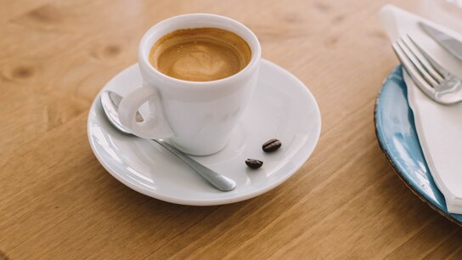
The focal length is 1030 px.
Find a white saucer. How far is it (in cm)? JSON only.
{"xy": [246, 141], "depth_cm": 56.1}
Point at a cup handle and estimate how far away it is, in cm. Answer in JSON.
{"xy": [149, 121], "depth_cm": 53.4}
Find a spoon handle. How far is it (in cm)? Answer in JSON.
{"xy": [200, 168], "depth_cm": 53.1}
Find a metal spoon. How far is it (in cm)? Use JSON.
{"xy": [201, 170], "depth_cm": 53.0}
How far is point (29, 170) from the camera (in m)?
0.549
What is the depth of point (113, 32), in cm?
66.7
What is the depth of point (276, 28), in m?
0.682
